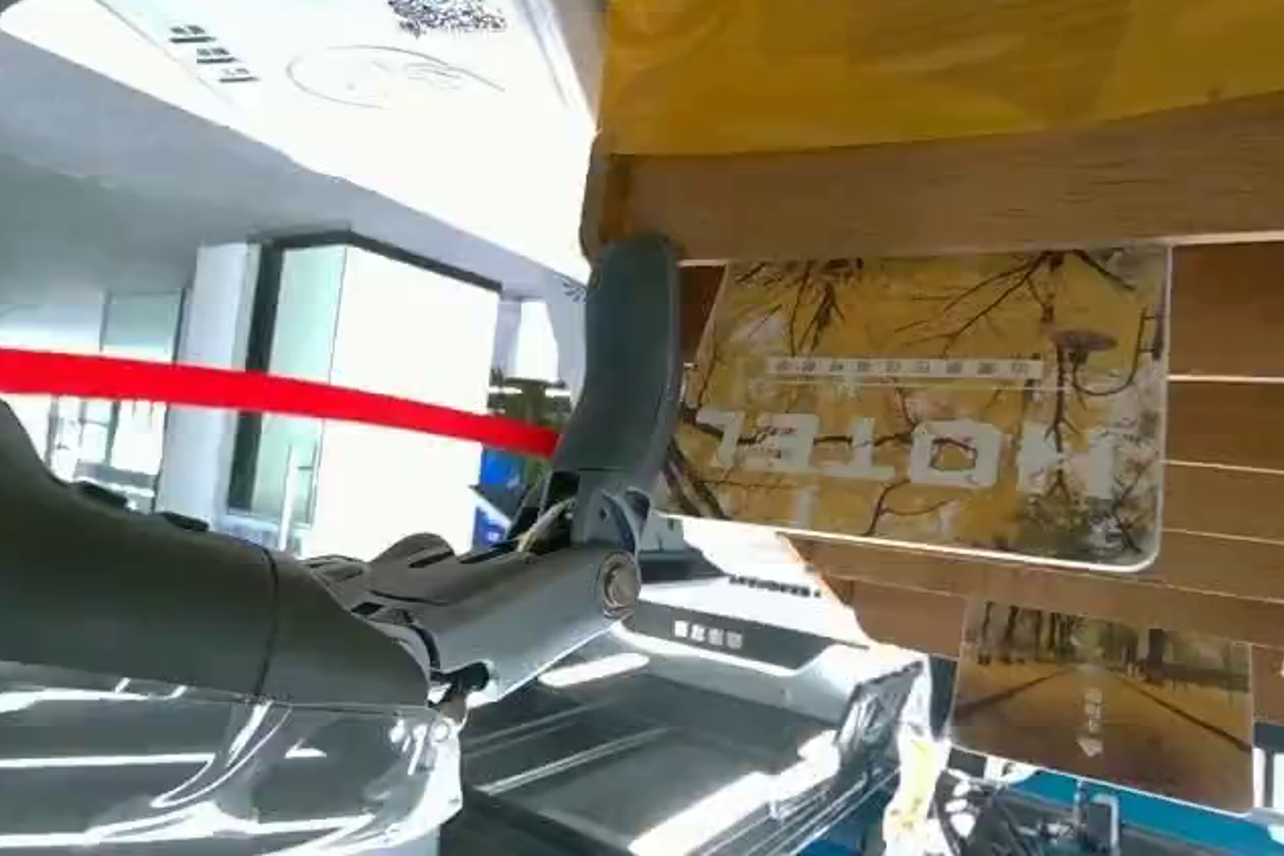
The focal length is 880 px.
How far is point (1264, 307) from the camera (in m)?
0.108
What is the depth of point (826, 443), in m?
0.103
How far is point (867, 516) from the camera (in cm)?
9.5
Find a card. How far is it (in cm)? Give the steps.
Location: (921, 404)
Edge pixels: (685, 388), (1163, 410)
Span in pixels = sqrt((1163 - 685)^2 + (410 - 388)^2) = 479 px
Actual span: about 5.2 cm
Depth = focal length * actual span / span in pixels = 880 * 5.2 / 479 = 9.6 cm
